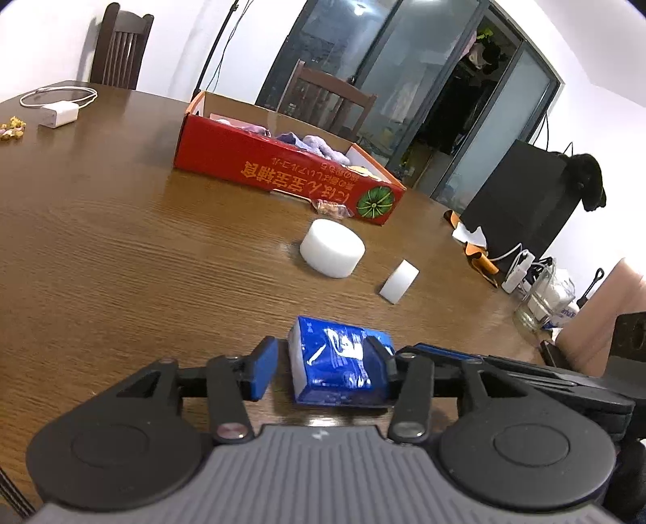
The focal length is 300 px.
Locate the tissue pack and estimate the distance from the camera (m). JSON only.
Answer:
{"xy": [331, 375], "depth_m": 0.152}

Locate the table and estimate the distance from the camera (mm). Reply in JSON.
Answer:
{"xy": [121, 242], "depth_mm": 196}

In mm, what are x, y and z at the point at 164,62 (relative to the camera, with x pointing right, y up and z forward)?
(-898, 1190, 1251)

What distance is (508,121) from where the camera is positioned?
2.075 m

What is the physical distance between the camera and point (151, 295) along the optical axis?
0.579 ft

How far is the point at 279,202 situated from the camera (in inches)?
14.35

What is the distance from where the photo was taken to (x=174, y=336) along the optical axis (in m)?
0.163

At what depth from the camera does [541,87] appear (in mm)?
1862

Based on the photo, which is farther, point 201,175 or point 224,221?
point 201,175

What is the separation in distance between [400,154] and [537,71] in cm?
168.1

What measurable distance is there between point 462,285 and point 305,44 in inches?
77.09

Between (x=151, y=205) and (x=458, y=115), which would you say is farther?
(x=458, y=115)

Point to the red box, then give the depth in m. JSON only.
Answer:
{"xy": [283, 161], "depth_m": 0.346}

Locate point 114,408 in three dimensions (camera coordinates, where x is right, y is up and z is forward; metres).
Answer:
(-0.053, -0.035, 0.057)

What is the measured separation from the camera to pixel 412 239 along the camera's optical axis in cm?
49.0

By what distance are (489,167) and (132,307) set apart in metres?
2.937

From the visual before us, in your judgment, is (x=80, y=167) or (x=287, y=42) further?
(x=287, y=42)

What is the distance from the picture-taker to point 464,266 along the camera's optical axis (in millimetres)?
518

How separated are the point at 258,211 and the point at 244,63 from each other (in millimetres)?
1764

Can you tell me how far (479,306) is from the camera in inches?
16.19
